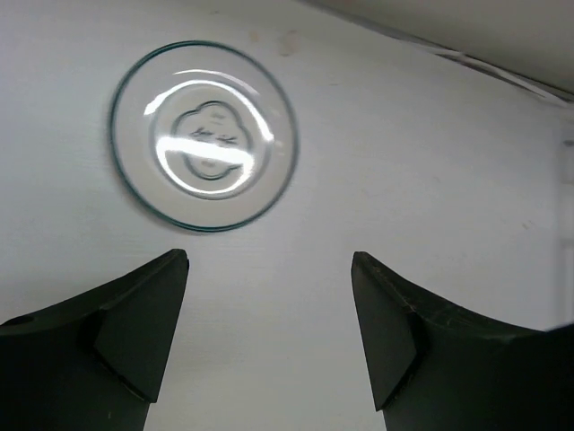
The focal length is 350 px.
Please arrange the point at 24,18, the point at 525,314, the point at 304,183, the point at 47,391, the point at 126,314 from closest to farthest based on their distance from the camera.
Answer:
the point at 47,391, the point at 126,314, the point at 24,18, the point at 304,183, the point at 525,314

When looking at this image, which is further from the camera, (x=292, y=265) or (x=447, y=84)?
(x=447, y=84)

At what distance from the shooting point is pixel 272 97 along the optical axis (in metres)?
0.374

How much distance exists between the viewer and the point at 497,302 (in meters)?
0.534

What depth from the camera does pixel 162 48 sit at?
333 millimetres

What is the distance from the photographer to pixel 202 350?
0.357m

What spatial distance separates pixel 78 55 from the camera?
30.9 cm

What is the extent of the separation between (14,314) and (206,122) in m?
0.239

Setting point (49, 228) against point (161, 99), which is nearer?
point (49, 228)

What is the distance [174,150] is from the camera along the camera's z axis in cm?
33.9

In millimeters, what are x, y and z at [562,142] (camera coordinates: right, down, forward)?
(483, -131, 595)

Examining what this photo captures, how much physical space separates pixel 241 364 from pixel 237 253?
118 millimetres

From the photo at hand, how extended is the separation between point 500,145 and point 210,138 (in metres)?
0.445

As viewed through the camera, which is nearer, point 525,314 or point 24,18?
point 24,18

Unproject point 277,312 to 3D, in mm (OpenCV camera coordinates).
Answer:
(-3, 104, 389)

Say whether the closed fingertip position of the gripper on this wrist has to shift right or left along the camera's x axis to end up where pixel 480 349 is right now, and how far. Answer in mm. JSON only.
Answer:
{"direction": "right", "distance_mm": 35}

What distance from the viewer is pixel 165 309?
0.124 metres

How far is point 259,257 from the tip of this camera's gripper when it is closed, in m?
0.232

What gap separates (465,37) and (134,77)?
422 millimetres

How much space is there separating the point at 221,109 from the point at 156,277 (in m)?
0.274

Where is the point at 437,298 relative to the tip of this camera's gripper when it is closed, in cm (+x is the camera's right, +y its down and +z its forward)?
(4.7, 0.4, -5.8)

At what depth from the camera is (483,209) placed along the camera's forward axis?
519 mm

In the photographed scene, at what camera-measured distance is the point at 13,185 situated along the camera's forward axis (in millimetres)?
292

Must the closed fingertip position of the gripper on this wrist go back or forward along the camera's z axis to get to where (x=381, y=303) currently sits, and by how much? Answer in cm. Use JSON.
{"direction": "back", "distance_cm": 4.5}

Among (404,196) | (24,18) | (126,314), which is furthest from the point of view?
(404,196)

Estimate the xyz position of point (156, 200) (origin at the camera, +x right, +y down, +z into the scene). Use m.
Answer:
(-0.116, -0.017, 0.331)

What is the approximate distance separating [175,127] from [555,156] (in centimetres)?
61.8
